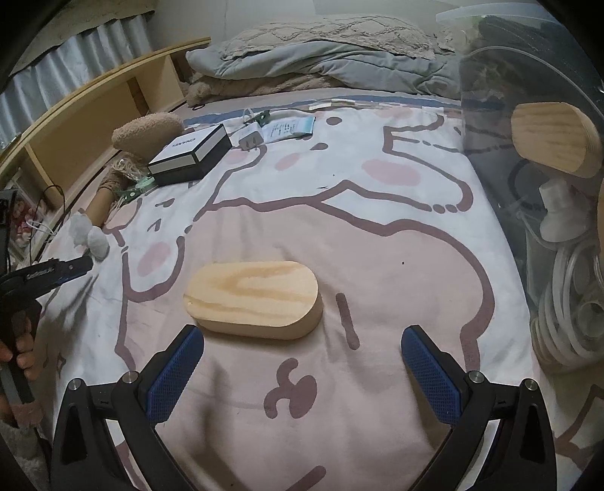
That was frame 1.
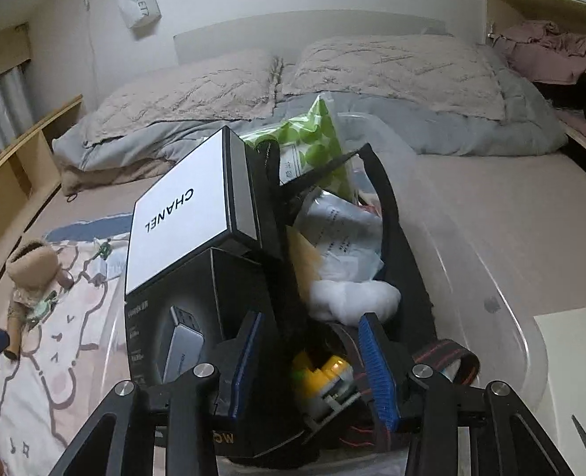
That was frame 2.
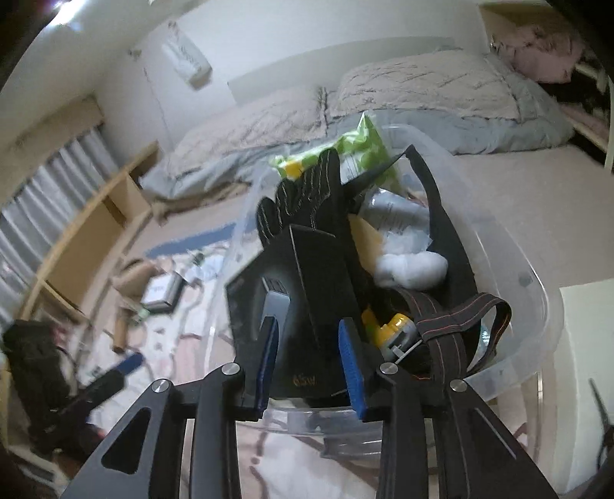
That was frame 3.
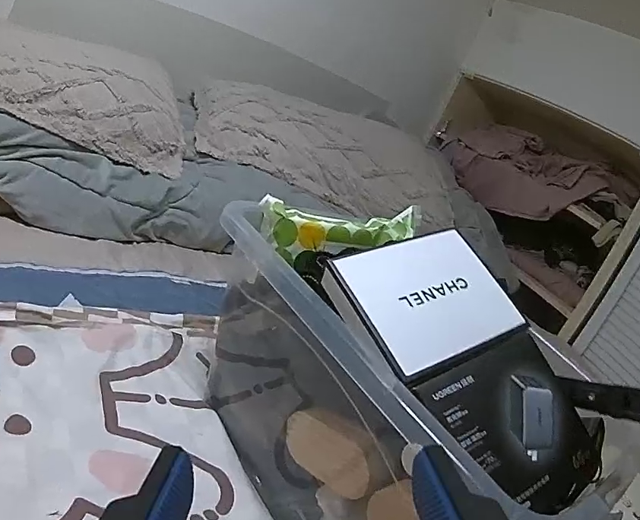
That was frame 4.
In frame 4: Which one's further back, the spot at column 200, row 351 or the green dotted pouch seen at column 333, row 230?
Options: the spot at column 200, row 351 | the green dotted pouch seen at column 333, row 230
the spot at column 200, row 351
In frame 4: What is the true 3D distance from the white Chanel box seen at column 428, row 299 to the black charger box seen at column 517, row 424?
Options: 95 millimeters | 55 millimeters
95 millimeters
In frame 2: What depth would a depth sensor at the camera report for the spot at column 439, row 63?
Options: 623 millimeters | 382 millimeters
623 millimeters
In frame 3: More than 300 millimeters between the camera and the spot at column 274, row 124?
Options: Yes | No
Yes
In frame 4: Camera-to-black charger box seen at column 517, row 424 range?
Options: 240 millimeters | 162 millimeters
240 millimeters
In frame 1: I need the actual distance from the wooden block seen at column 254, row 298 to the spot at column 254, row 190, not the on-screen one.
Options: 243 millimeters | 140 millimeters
140 millimeters
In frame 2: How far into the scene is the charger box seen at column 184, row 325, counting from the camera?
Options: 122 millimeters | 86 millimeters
122 millimeters
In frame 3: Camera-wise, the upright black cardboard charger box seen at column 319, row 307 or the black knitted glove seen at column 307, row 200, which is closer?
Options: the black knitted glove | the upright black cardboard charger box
the upright black cardboard charger box
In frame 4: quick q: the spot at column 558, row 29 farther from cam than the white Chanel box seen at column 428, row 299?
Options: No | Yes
Yes
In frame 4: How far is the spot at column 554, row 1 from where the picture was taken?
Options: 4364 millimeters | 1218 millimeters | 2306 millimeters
1218 millimeters
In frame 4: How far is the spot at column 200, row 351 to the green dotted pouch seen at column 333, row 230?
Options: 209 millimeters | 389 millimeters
209 millimeters
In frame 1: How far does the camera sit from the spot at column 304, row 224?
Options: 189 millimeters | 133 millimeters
189 millimeters
